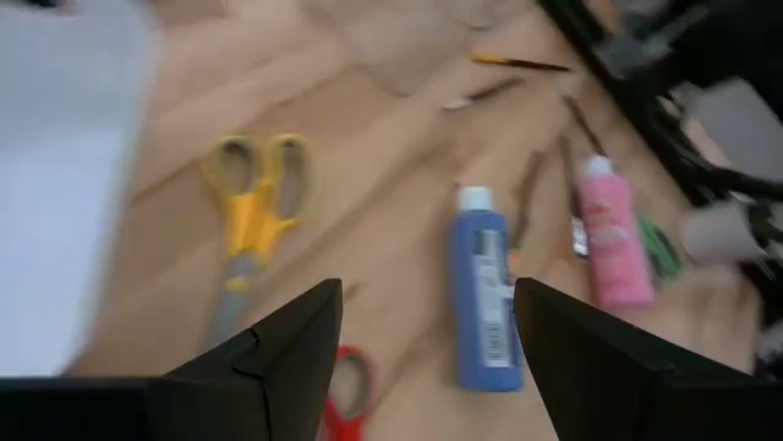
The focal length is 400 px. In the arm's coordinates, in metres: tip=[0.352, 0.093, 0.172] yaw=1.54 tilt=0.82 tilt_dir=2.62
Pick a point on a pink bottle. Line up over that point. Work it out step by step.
Pink bottle: pixel (608, 239)
Spot straight below the gripper: (287, 338)
Gap right in the picture ≈ 0.307 m
Gap up in the picture ≈ 0.105 m
Picture right, in the arm's axes = (cos(yaw), sin(yaw)) = (cos(1.54), sin(1.54)) = (0.031, 1.000)
Picture up, in the arm's axes = (-sin(yaw), cos(yaw)) = (-1.000, 0.031)
Move = gap right × picture right + gap up × picture up = 0.307 × (0.031, 1.000) + 0.105 × (-1.000, 0.031) = (-0.095, 0.310) m
New position = tip + move = (0.352, 0.093) + (-0.095, 0.310) = (0.257, 0.403) m
Distance to move = √((-0.095)² + 0.310²) = 0.324 m
Lined up already (within 0.02 m)? 0.324 ≥ 0.02, so no
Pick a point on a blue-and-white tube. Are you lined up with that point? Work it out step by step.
Blue-and-white tube: pixel (480, 288)
Spot straight below the gripper: (287, 338)
Gap right in the picture ≈ 0.132 m
Gap up in the picture ≈ 0.039 m
Picture right, in the arm's axes = (cos(yaw), sin(yaw)) = (cos(1.54), sin(1.54)) = (0.031, 1.000)
Picture up, in the arm's axes = (-sin(yaw), cos(yaw)) = (-1.000, 0.031)
Move = gap right × picture right + gap up × picture up = 0.132 × (0.031, 1.000) + 0.039 × (-1.000, 0.031) = (-0.035, 0.133) m
New position = tip + move = (0.352, 0.093) + (-0.035, 0.133) = (0.317, 0.226) m
Distance to move = √((-0.035)² + 0.133²) = 0.138 m
Lined up (within 0.02 m)? 0.138 ≥ 0.02, so no
